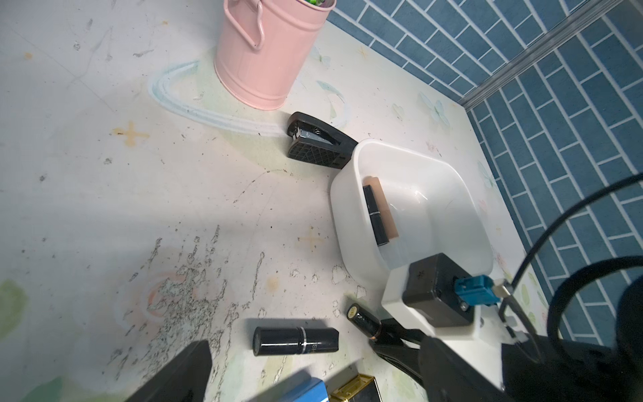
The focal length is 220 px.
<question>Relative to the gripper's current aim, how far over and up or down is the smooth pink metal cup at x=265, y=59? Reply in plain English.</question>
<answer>Move 4.8 centimetres to the left and 11.6 centimetres up to align with the smooth pink metal cup at x=265, y=59.</answer>
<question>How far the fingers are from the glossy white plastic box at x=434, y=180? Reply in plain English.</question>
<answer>About 34.6 centimetres.</answer>
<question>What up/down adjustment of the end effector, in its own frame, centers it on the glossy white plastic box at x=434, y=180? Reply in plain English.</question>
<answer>The up/down move of the end effector in its own frame that lines it up with the glossy white plastic box at x=434, y=180 is 2.9 centimetres down.</answer>
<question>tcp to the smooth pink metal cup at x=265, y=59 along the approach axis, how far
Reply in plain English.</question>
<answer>Roughly 20.0 centimetres ahead of the tips.</answer>
